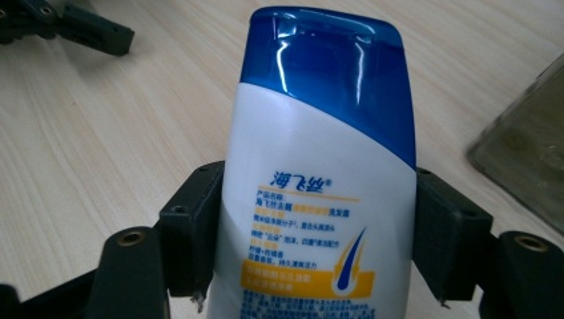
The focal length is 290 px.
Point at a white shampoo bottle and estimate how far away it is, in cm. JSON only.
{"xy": [319, 200], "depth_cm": 7.0}
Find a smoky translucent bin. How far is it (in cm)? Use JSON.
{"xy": [531, 153], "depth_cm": 12.3}
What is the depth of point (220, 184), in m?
0.09
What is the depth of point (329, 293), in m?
0.07
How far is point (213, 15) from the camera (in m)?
0.23
